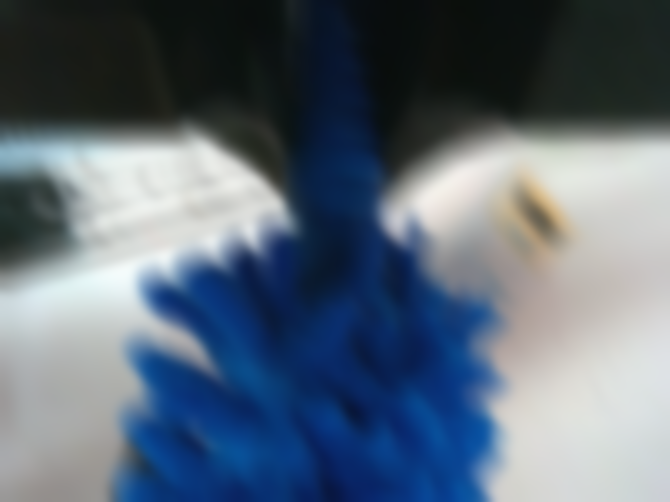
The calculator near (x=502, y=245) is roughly 3 in across.
